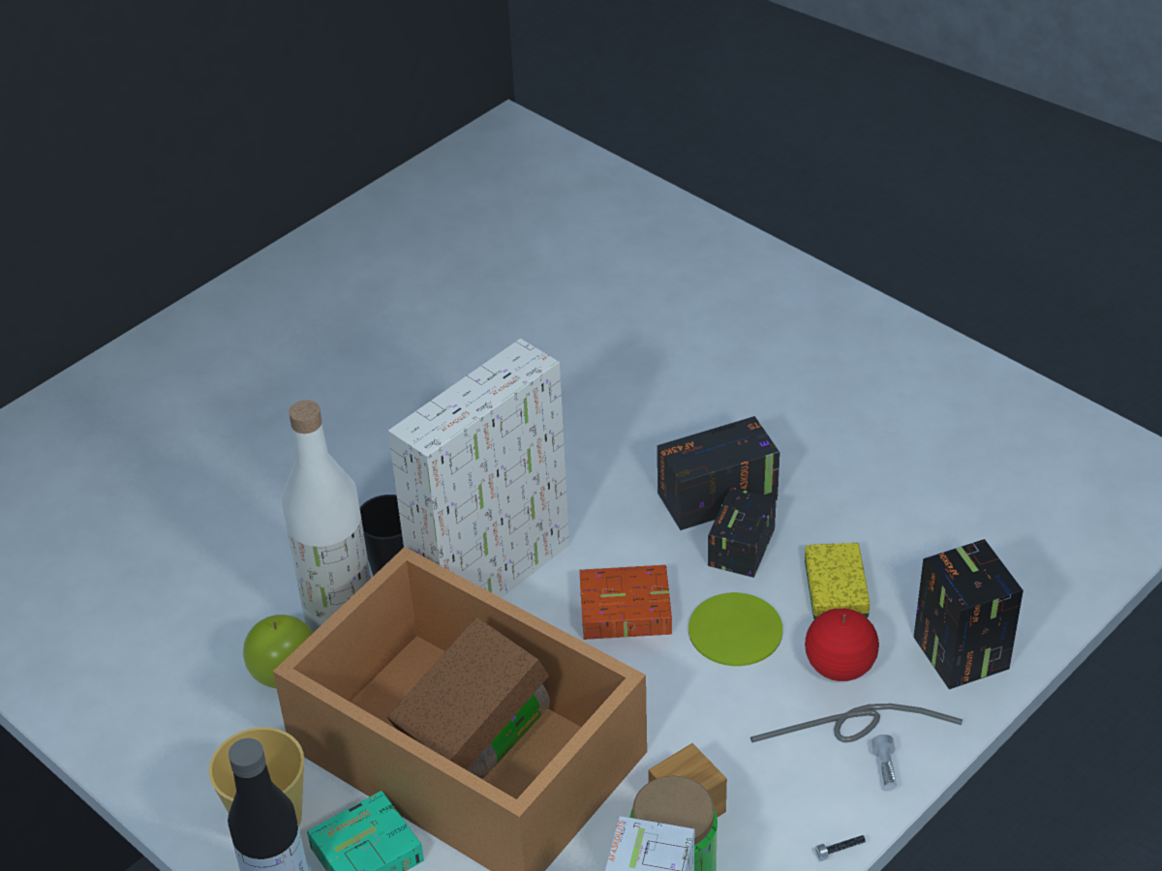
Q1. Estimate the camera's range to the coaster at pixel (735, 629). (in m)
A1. 2.10 m

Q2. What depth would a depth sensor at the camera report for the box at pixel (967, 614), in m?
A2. 1.96 m

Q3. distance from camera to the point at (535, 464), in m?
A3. 2.07 m

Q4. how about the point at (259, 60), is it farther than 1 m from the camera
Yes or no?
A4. Yes

